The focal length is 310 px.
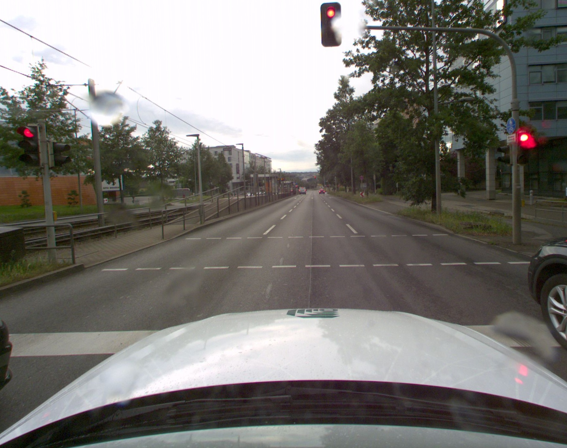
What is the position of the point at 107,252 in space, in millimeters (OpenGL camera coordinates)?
(-4682, -707, -8944)

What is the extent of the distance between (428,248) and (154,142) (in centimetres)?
5302

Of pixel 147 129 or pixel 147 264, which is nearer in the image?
pixel 147 264

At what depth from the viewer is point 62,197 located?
156ft

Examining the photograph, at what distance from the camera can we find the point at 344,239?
9.75 m

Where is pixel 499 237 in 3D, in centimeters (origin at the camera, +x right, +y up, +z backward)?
(672, -41, -927)

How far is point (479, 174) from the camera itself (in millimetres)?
52215

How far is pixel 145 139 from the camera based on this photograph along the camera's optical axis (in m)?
53.2

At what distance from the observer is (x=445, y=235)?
9.88 metres

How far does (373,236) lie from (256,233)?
4245 mm

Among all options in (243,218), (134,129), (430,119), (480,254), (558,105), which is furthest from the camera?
(134,129)

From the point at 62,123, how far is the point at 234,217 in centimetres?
2577

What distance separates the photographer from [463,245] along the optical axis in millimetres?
8168

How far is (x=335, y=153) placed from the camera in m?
42.8

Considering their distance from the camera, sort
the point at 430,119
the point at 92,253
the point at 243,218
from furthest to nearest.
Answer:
1. the point at 243,218
2. the point at 430,119
3. the point at 92,253

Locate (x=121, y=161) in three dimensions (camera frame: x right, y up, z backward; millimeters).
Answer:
(-20706, 8061, -41529)

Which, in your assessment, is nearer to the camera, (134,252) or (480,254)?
(480,254)

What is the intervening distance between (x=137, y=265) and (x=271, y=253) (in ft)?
9.64

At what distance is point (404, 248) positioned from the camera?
26.4ft

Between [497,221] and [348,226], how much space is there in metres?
6.07

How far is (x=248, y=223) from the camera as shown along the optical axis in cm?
1531

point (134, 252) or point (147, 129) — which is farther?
point (147, 129)

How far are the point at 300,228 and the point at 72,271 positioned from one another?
26.1 feet
